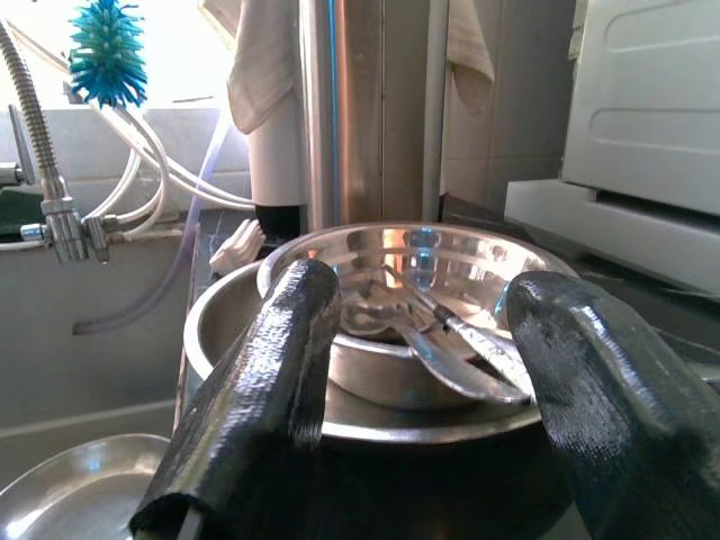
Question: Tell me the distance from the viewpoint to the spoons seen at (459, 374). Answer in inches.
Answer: ~6.0 inches

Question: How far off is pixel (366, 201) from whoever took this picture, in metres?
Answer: ~0.355 metres

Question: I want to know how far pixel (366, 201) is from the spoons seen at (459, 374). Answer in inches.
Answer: ~8.7 inches

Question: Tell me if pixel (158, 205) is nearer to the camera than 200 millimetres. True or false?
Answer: false

